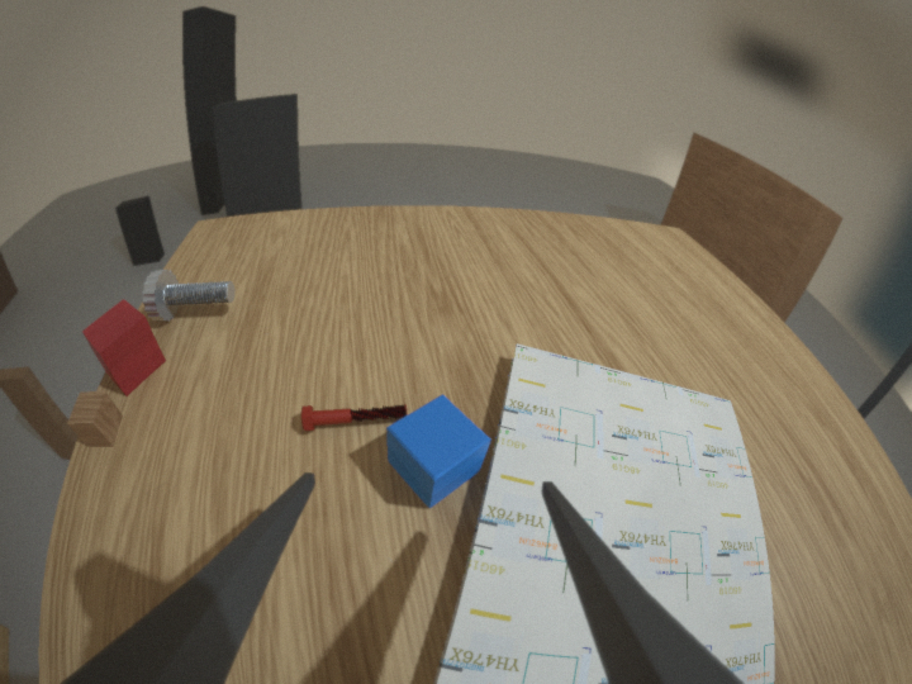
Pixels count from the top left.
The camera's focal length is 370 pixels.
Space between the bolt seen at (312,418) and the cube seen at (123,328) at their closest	0.116 metres
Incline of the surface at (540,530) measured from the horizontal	0°
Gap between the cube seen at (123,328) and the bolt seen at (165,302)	0.011 metres
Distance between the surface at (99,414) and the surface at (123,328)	0.055 metres
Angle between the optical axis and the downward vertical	48°
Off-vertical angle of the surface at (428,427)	90°
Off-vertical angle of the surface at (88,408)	90°
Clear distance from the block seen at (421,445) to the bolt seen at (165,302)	0.158 metres
